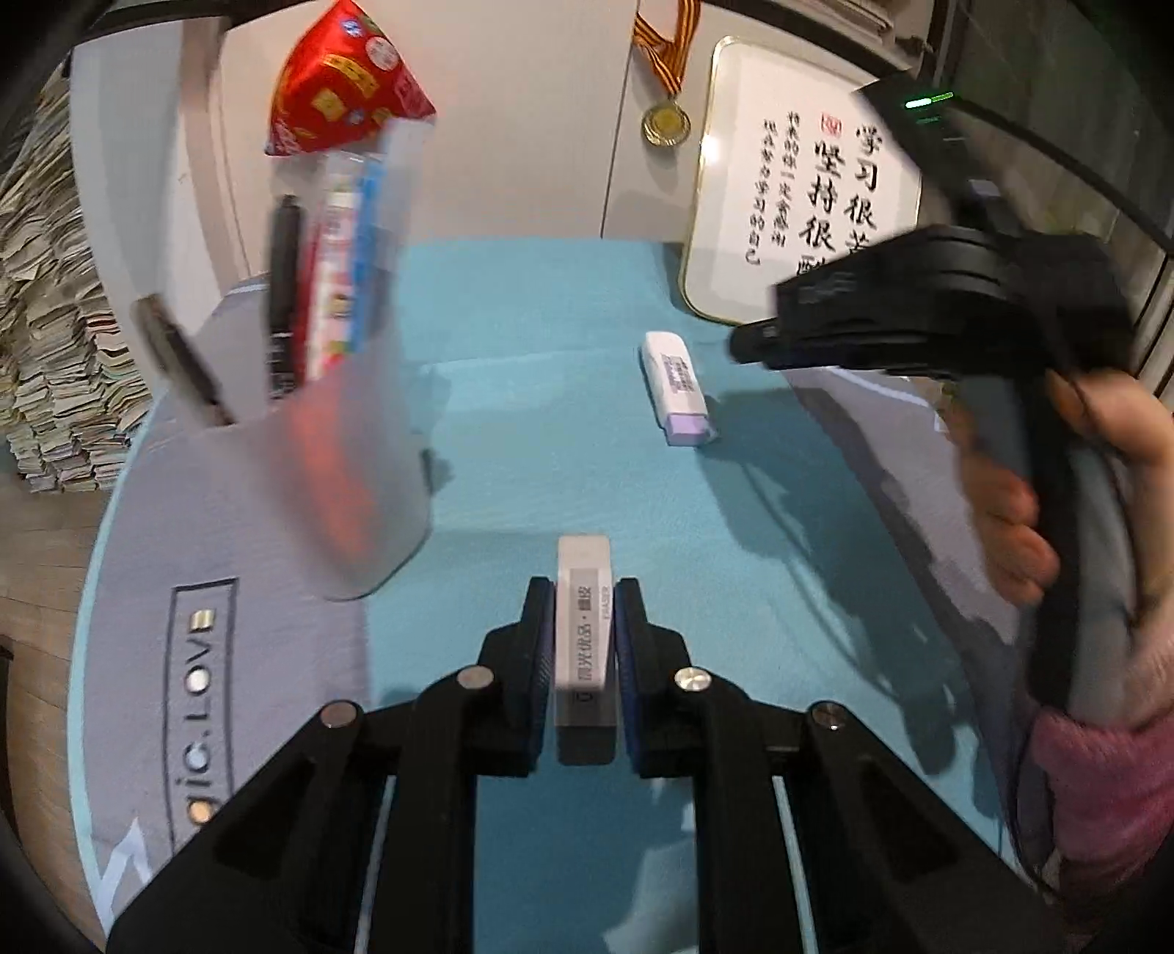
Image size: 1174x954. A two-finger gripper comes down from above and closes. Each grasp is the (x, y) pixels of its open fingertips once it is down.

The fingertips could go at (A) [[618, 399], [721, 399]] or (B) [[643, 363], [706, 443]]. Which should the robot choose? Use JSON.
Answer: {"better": "A", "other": "finger_hits_object"}

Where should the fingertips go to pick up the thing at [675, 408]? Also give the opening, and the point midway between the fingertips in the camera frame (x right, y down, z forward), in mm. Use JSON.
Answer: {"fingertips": [[629, 392], [708, 390]], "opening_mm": 48, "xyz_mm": [44, -48, 241]}

